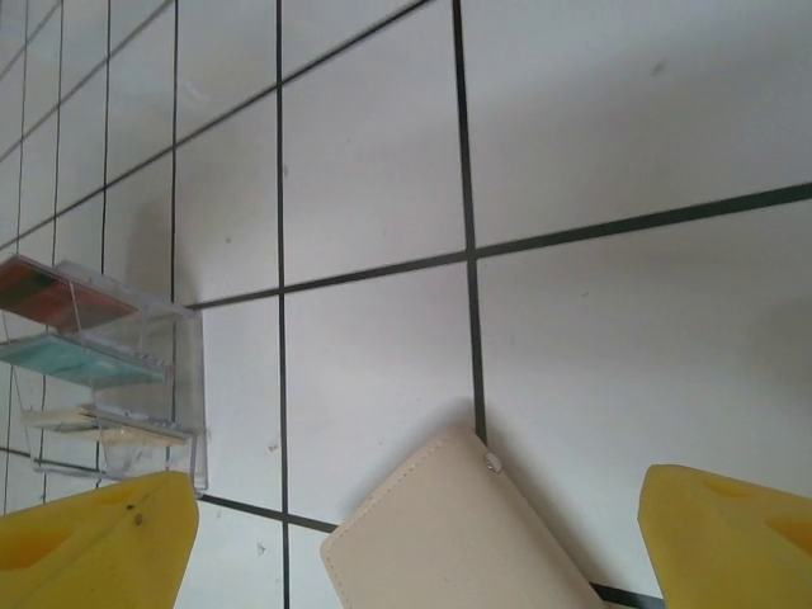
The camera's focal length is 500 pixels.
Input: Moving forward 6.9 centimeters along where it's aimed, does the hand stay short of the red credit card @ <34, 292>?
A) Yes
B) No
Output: A) Yes
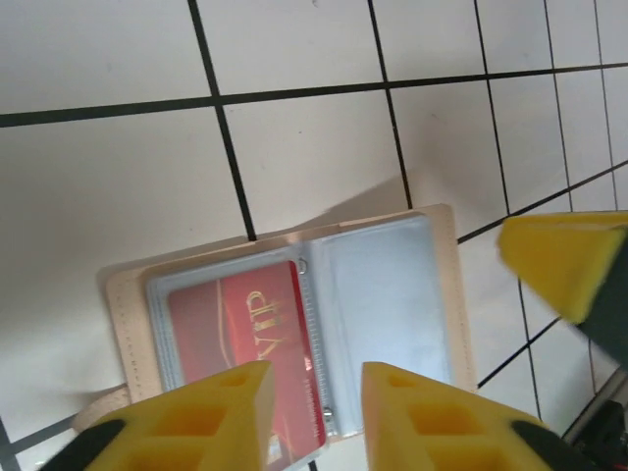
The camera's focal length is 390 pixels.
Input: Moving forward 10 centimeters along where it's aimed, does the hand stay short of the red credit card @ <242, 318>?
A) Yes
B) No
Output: B) No
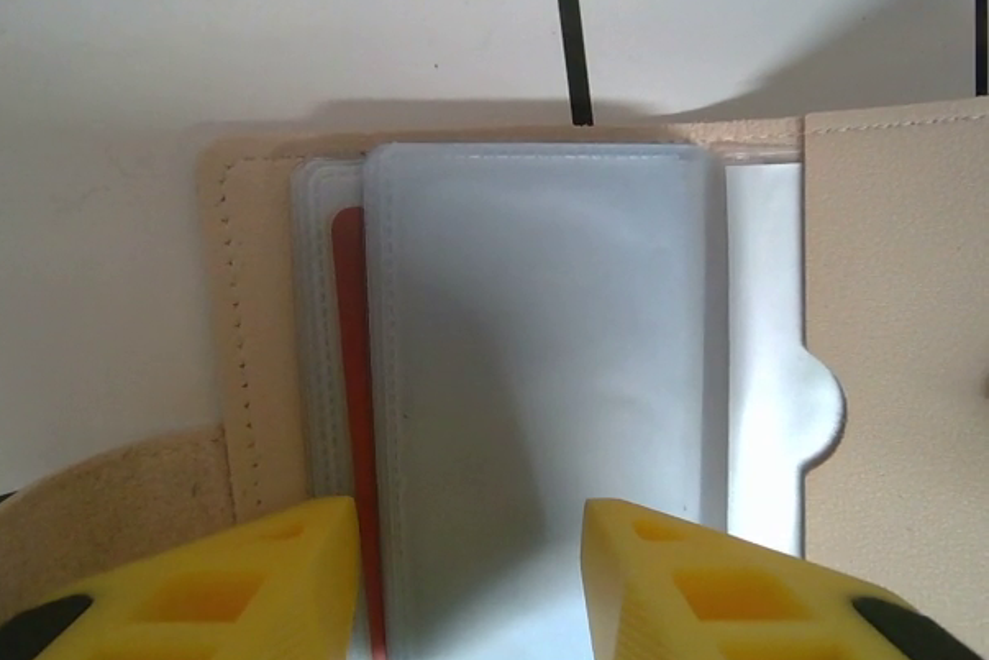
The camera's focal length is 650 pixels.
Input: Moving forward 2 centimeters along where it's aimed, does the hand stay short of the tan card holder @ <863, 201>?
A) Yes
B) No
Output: A) Yes
